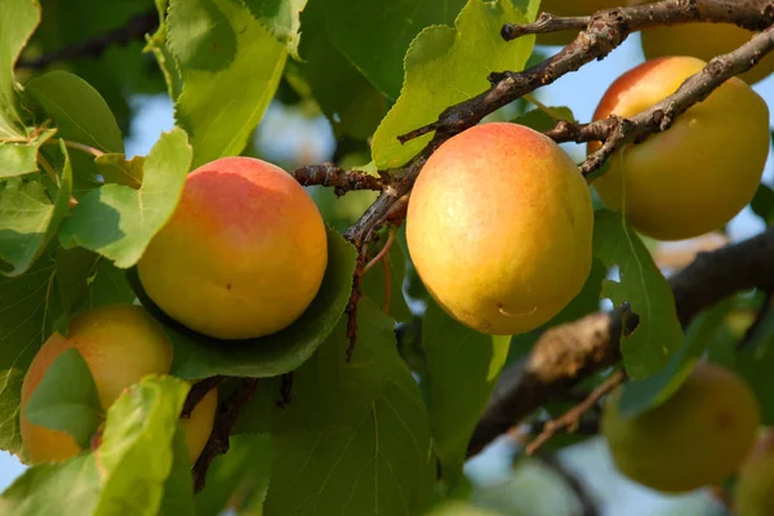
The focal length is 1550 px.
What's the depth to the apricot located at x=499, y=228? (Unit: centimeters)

Roughly 37.5 centimeters from the viewpoint.

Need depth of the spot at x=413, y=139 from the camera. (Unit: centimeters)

It's roughly 41.9 centimeters from the lens.

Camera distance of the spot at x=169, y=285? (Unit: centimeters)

Roughly 37.9 centimeters from the viewpoint.

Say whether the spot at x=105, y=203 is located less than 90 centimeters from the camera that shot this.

yep

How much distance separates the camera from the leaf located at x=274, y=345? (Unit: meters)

I'd say 0.396 meters.

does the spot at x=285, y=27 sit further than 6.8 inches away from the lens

yep

